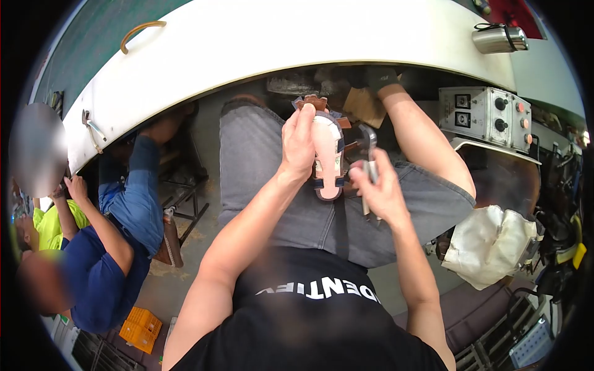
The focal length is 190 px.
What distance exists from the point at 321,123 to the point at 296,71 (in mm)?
703

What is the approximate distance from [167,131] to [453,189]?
3.360 feet

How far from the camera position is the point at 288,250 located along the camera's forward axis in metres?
0.350

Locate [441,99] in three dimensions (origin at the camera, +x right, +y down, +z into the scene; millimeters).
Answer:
(569, -378, 568)

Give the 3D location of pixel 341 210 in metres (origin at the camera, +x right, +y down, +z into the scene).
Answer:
(0.079, 0.041, 0.400)

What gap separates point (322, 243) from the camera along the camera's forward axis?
350 millimetres

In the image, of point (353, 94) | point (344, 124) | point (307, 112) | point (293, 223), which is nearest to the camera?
point (307, 112)

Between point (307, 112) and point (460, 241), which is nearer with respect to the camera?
point (307, 112)

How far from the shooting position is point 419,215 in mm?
344

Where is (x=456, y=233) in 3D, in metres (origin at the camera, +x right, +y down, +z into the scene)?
(0.360, 0.100, 0.336)

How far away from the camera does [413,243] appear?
29.6 cm

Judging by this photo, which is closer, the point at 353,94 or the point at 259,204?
the point at 259,204

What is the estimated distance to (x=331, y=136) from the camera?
0.298 m

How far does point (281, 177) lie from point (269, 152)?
0.403ft

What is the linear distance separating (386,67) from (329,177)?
361mm

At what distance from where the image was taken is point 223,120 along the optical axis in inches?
14.98

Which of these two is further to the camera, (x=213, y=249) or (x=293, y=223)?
(x=293, y=223)

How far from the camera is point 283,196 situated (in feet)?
0.987

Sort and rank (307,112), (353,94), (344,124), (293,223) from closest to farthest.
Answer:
(307,112)
(344,124)
(293,223)
(353,94)

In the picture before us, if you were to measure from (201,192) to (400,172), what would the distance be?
1132 millimetres

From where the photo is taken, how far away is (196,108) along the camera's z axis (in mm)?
906

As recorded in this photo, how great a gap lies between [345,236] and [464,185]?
280mm

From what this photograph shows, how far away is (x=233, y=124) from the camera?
0.372 meters
